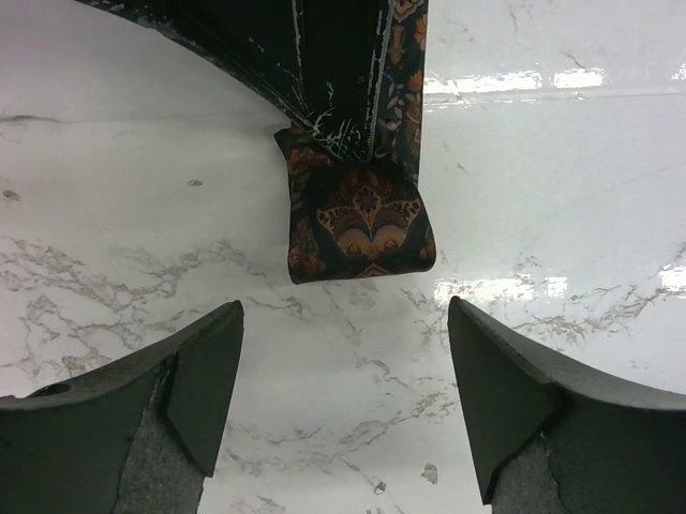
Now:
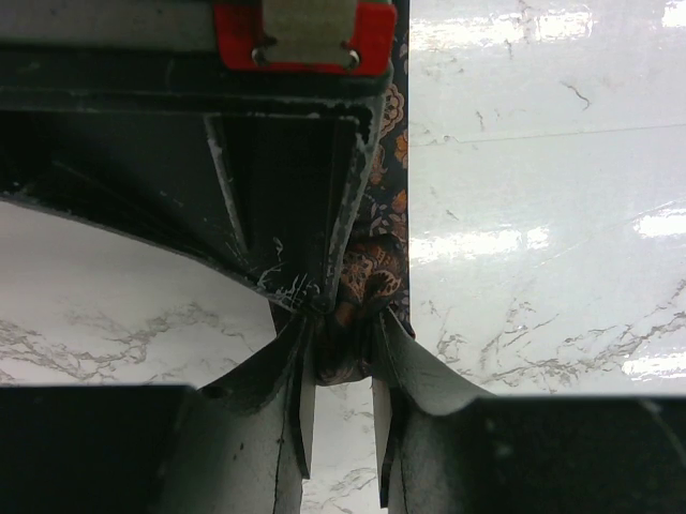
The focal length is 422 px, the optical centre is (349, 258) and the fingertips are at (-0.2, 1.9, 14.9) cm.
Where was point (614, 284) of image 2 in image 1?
[617, 243]
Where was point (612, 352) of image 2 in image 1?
[618, 313]
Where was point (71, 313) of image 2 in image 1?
[113, 245]
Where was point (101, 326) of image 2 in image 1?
[139, 259]
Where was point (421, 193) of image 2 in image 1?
[435, 146]
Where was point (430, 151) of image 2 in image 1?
[443, 109]
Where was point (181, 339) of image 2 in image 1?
[209, 276]
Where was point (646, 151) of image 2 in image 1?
[641, 117]
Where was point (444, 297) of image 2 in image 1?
[454, 247]
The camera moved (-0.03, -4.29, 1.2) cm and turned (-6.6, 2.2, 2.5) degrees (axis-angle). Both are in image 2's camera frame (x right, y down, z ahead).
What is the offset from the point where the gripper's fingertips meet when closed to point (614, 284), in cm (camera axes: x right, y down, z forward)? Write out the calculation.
Match in image 1: (617, 243)
Lens distortion: small
Without the rotation = (617, 243) rotated by (6.6, -2.2, -2.5) degrees = (596, 184)
Disparity in y = 184 - 284 = -100 px
Pixels from centre = 184 - 258 = -74 px
Depth = (focal length · move down - pixels from centre · move ahead) / disparity = (422 · (-4.29) - (-74) · 1.2) / (-100) = (-1810.38 - (-88.8)) / (-100) = -1721.58 / (-100) = 17.2 cm
Right of the camera ≈ 11.0 cm
Down from the camera ≈ 1.1 cm
From the fingertips = (right, down, depth) - fingertips = (11.0, 1.1, 17.2) - (-0.2, 1.9, 14.9) = (11.2, -0.8, 2.3) cm
If I closed now, would that point be between the fingertips? no
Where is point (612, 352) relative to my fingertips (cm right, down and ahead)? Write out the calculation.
Match in image 1: (618, 313)
Lens distortion: small
Without the rotation = (618, 313) rotated by (6.6, -2.2, -2.5) degrees = (595, 252)
Disparity in y = 252 - 352 = -100 px
Pixels from centre = 252 - 258 = -6 px
Depth = (focal length · move down - pixels from centre · move ahead) / disparity = (422 · (-4.29) - (-6) · 1.2) / (-100) = (-1810.38 - (-7.2)) / (-100) = -1803.18 / (-100) = 18.0 cm
Right of the camera ≈ 11.4 cm
Down from the camera ≈ 4.1 cm
From the fingertips = (right, down, depth) - fingertips = (11.4, 4.1, 18.0) - (-0.2, 1.9, 14.9) = (11.6, 2.2, 3.1) cm
If I closed now, would that point be between the fingertips? no
